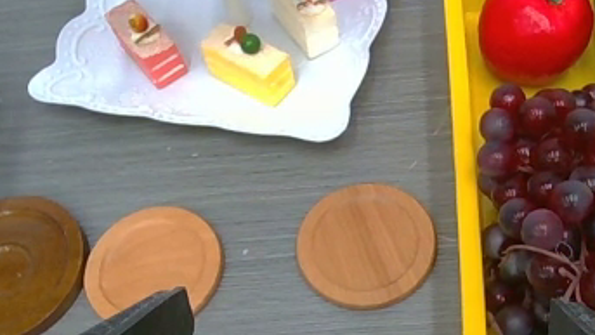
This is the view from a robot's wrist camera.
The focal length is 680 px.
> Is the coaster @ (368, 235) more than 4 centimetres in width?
yes
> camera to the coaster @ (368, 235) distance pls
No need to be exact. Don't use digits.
forty-four centimetres
